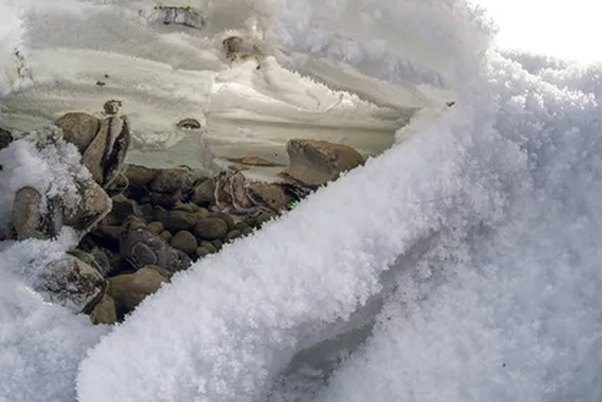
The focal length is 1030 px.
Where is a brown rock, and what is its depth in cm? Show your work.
Pixel: (320, 160)
Edge pixels: (290, 162), (363, 159)
Size in pixels = √((363 − 290)² + (162 − 159)²) = 73 px
True size ≈ 18.8 cm
Depth = focal length × true size ÷ size in pixels = 1030 × 18.8 ÷ 73 = 265.3 cm
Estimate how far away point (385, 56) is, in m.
2.143
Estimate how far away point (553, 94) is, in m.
1.949
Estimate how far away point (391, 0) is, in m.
2.096
